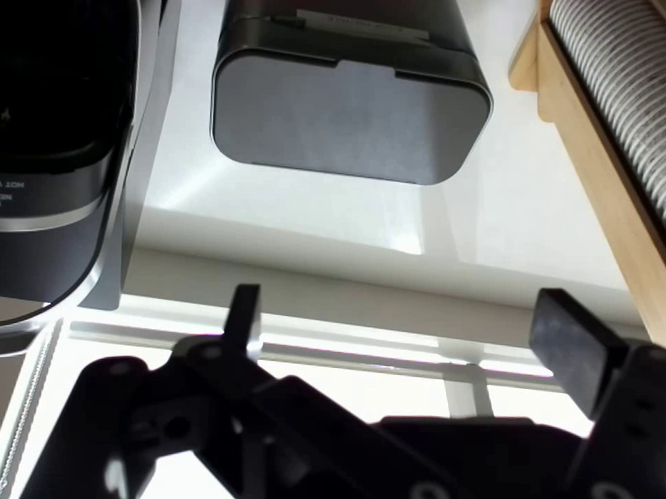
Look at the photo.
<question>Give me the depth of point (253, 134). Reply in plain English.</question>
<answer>Relative to the camera, point (253, 134) sits at a depth of 45.3 cm.</answer>
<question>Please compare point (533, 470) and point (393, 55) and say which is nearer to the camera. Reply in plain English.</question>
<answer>Comparing point (533, 470) with point (393, 55), the nearer to the camera is point (533, 470).</answer>
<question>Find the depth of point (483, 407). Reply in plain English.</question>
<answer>Measured from the camera, point (483, 407) is 110.3 cm away.</answer>
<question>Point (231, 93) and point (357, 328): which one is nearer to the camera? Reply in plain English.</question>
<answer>For point (231, 93) versus point (357, 328), closer to the camera is point (231, 93).</answer>
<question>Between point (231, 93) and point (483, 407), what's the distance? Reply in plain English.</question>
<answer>distance from point (231, 93) to point (483, 407) is roughly 92.1 cm</answer>
